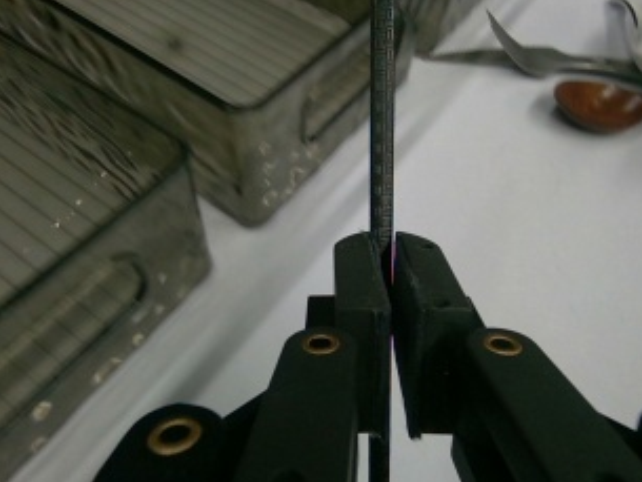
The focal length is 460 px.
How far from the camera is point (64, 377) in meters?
0.155

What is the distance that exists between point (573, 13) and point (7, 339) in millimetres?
401

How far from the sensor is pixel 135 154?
0.584 feet

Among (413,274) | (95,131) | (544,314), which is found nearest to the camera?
(413,274)

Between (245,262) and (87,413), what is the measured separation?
85 millimetres

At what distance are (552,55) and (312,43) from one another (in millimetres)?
163

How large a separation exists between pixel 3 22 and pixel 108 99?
0.105 metres

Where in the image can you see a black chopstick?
(382, 116)

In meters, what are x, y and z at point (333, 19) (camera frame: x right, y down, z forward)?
(0.009, -0.146, 0.301)

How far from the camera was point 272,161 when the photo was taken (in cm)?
19.1

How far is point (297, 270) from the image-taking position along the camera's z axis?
21.1 cm

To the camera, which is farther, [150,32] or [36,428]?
[150,32]

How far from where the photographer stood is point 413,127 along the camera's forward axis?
263 millimetres

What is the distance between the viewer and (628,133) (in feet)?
0.896

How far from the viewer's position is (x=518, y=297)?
0.212 m

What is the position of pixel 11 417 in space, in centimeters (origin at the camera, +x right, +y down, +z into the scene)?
(-9.5, 5.4, 14.3)

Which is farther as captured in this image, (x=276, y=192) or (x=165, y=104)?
(x=276, y=192)

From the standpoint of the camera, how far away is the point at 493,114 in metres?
0.273
